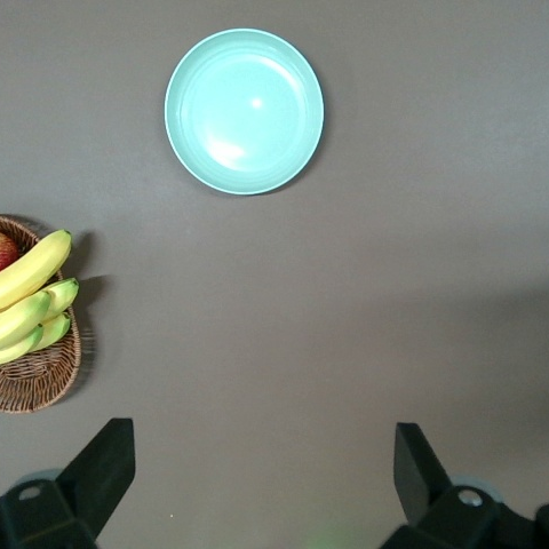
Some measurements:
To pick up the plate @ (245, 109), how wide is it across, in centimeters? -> 19.7
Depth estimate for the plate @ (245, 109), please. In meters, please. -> 0.566
